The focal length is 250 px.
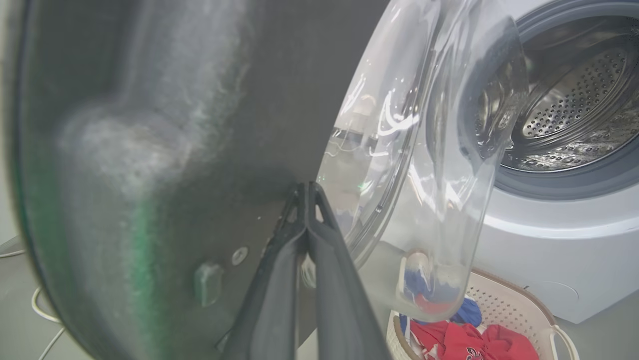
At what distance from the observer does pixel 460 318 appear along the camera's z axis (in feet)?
1.639

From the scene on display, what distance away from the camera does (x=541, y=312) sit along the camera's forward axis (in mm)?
454

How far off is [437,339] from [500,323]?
0.612ft

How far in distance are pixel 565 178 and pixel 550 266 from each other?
0.667ft

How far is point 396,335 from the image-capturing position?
39.8 cm

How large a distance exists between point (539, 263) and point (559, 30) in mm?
454

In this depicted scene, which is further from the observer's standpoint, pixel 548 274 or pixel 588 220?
pixel 548 274

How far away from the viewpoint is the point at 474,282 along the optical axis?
52.8 centimetres

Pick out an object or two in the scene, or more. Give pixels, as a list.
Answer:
- bowl (424, 149)
- white cable (39, 310)

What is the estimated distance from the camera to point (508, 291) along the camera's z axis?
49.9cm

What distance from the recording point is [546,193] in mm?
448

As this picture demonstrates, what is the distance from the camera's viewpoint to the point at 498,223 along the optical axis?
50.8 centimetres

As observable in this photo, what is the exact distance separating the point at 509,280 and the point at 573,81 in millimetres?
572

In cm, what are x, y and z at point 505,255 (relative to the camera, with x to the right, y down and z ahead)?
(41.7, 18.3, 53.1)

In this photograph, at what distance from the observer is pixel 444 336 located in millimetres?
459

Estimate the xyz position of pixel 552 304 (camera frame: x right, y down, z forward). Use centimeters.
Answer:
(55.3, 30.9, 54.6)
